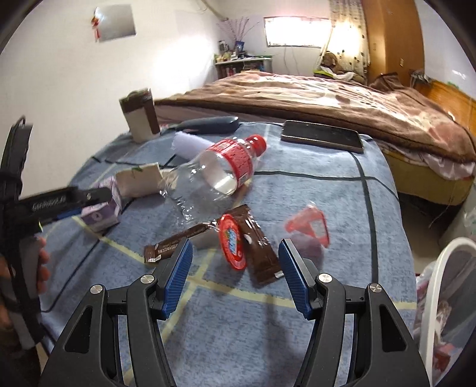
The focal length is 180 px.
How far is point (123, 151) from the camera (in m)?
0.388
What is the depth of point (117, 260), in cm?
16.9
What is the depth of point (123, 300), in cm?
6.3
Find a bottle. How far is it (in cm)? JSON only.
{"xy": [214, 173], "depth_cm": 18.2}
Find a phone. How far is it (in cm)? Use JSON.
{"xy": [323, 135], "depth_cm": 29.7}
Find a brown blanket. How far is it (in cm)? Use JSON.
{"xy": [312, 98], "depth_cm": 76.3}
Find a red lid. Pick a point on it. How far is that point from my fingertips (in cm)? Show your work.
Where the fingertips would meet: pixel (234, 248), depth ≈ 12.9 cm
Red lid: pixel (233, 243), depth ≈ 14.7 cm
Ahead = object depth - fingertip depth = 14.7 - 12.9 = 1.8 cm
Right of the fingertips ≈ 0.0 cm
Down from the fingertips ≈ 0.0 cm
Distance = √(ahead² + right² + down²) = √(1.8² + 0.0² + 0.0²) = 1.8 cm
